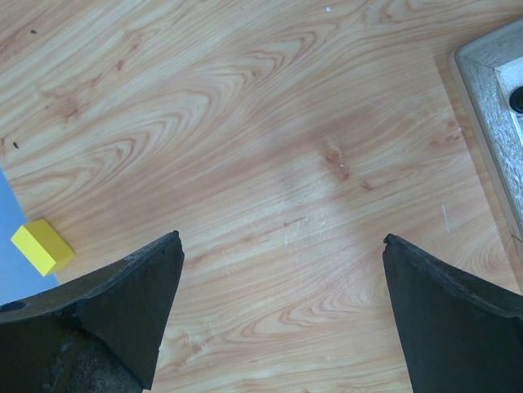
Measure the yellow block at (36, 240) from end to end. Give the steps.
Physical size ≈ 5.6 cm
Edge pixels: (22, 224), (62, 268)
Size in pixels = √((62 - 22)² + (268 - 224)²) = 59 px
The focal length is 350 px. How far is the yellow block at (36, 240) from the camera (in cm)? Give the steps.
Distance from the camera = focal length · physical size / size in pixels = 350 · 5.6 / 59 = 33.2 cm
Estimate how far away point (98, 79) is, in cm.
31.9
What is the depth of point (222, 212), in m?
0.318
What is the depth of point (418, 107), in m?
0.267
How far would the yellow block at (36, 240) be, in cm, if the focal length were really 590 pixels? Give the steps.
Distance from the camera = focal length · physical size / size in pixels = 590 · 5.6 / 59 = 56.0 cm
